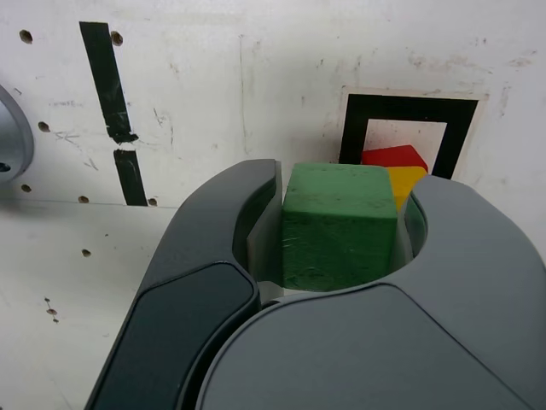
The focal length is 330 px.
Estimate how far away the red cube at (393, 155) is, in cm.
24.9
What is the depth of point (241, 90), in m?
0.250
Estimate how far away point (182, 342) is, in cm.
6.2
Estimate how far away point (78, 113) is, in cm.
26.3
